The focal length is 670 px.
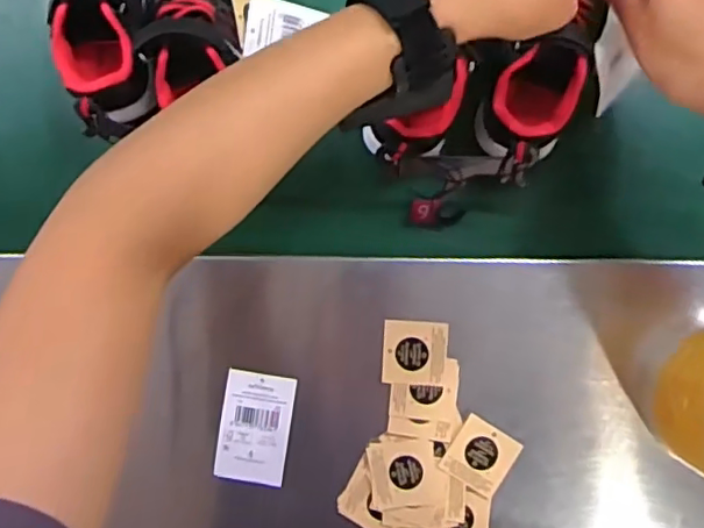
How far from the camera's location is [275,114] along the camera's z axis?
0.972 feet

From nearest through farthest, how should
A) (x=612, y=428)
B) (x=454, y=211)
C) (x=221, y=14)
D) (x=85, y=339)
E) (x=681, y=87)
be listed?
(x=85, y=339) < (x=681, y=87) < (x=221, y=14) < (x=454, y=211) < (x=612, y=428)

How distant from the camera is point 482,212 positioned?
1.643ft

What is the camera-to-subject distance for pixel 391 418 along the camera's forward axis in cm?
47.1

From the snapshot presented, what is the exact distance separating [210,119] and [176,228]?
0.051m

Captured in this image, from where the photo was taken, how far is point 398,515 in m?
0.470

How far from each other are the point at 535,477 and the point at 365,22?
1.794 ft

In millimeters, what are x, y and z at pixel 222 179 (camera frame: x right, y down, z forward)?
(-57, -37, 290)

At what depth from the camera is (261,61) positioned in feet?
1.015

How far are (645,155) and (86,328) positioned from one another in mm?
403

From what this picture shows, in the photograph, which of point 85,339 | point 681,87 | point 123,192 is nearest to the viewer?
point 85,339

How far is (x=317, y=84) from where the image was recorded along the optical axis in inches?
11.99

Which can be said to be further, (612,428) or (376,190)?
(612,428)

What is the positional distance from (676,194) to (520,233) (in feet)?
0.358

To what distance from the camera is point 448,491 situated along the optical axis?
47.1 cm

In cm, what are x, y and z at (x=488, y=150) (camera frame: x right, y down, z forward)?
(9.6, -8.0, 47.8)

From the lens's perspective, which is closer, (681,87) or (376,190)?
(681,87)

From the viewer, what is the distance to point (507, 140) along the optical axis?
1.457 feet

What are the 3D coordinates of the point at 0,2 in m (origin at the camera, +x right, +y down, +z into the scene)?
(-0.261, -0.194, 0.482)

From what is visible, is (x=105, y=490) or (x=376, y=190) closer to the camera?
(x=105, y=490)

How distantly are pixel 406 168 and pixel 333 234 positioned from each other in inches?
2.72

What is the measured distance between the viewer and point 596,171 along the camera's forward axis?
0.499m

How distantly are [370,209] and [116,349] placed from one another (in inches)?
10.35
